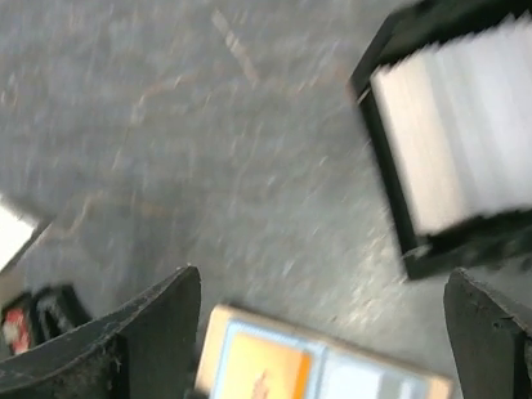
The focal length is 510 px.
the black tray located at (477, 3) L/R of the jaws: right
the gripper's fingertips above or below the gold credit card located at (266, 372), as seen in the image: above
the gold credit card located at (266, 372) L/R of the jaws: left
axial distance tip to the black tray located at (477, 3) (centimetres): 13
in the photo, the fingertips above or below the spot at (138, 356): above
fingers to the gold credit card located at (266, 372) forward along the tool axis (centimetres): 5
